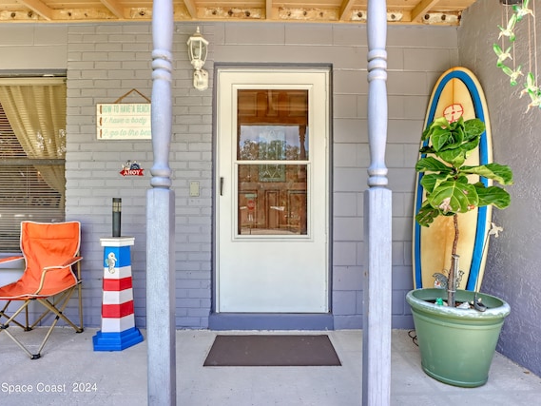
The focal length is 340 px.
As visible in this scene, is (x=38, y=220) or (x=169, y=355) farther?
(x=38, y=220)

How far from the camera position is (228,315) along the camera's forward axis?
118 inches

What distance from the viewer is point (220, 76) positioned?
3.07 meters

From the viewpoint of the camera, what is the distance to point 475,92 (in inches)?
106

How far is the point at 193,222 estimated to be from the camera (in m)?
3.00

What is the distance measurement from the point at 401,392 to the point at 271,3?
9.75 ft

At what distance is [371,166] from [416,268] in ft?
5.40

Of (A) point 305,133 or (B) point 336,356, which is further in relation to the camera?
(A) point 305,133

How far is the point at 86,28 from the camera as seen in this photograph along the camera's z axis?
3006 mm

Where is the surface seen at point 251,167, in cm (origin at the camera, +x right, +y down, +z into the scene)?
(-17, -32, 310)

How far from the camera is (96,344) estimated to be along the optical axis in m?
2.56

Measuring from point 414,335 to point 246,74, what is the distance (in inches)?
105

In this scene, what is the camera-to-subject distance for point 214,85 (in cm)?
301

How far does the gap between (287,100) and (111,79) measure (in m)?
1.56

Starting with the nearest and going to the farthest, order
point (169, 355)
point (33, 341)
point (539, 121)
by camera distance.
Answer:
point (169, 355) → point (539, 121) → point (33, 341)

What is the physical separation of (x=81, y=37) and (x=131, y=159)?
116 cm

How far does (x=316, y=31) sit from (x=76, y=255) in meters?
2.82

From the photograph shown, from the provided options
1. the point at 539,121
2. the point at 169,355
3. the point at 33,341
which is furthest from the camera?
the point at 33,341

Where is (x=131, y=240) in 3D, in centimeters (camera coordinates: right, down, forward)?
(-109, 29, 269)

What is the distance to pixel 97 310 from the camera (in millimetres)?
2995

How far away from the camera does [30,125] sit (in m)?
3.14

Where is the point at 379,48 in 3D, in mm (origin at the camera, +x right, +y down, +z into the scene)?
(519, -736, 1638)

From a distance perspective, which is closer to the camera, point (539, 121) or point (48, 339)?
point (539, 121)
